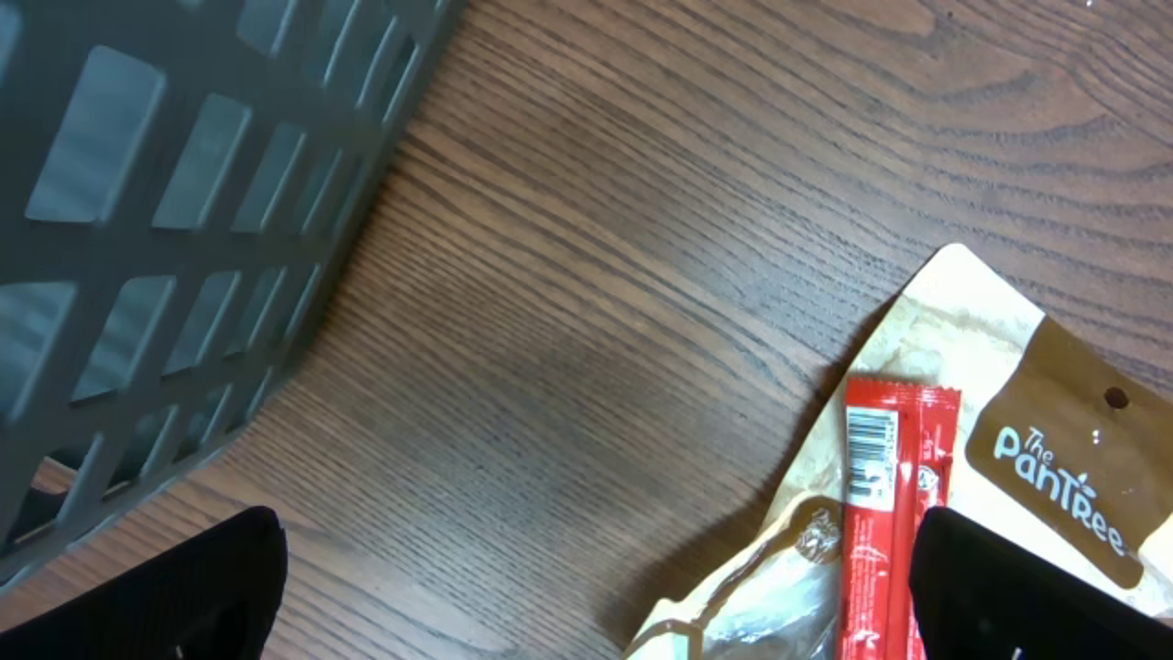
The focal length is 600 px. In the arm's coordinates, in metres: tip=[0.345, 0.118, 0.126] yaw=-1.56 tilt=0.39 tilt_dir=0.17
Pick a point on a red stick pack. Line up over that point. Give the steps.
Red stick pack: pixel (902, 415)
Where the gripper would land: (610, 396)
Gap right in the picture ≈ 0.096 m
Gap up in the picture ≈ 0.001 m
Picture right, in the arm's axes = (cos(yaw), sin(yaw)) = (cos(-1.56), sin(-1.56)) = (0.011, -1.000)
Picture up, in the arm's axes = (-sin(yaw), cos(yaw)) = (1.000, 0.011)
Move = gap right * picture right + gap up * picture up = 0.096 * (0.011, -1.000) + 0.001 * (1.000, 0.011) = (0.002, -0.096) m
New position = tip + move = (0.345, 0.118) + (0.002, -0.096) = (0.347, 0.022) m
Length of the move = sqrt(0.002^2 + (-0.096)^2) = 0.096 m
Already lined up (within 0.02 m)? 0.096 >= 0.02, so no
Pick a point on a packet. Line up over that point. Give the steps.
Packet: pixel (1060, 475)
Where the gripper would land: (610, 396)
Gap right in the picture ≈ 0.151 m
Gap up in the picture ≈ -0.021 m
Picture right, in the arm's axes = (cos(yaw), sin(yaw)) = (cos(-1.56), sin(-1.56)) = (0.011, -1.000)
Picture up, in the arm's axes = (-sin(yaw), cos(yaw)) = (1.000, 0.011)
Move = gap right * picture right + gap up * picture up = 0.151 * (0.011, -1.000) + (-0.021) * (1.000, 0.011) = (-0.019, -0.151) m
New position = tip + move = (0.345, 0.118) + (-0.019, -0.151) = (0.326, -0.033) m
Length of the move = sqrt((-0.019)^2 + (-0.151)^2) = 0.152 m
Already lined up (within 0.02 m)? 0.152 >= 0.02, so no
